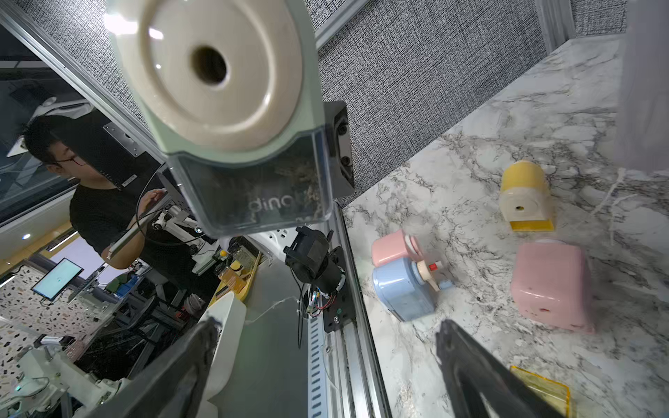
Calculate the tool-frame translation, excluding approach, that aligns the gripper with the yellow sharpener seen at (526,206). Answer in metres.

It's 0.261 m to the right and 0.053 m down in the gripper's frame.

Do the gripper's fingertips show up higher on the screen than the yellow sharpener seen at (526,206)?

No.

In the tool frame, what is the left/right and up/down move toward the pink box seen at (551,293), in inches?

The in-plane displacement from the gripper axis to the pink box seen at (551,293) amounts to 8.4 in to the right and 3.3 in down.

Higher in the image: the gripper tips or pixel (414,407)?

The gripper tips are higher in the image.

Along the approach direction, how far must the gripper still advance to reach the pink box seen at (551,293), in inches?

Something like 4.0 in.

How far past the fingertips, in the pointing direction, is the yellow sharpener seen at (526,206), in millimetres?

Approximately 213 mm.

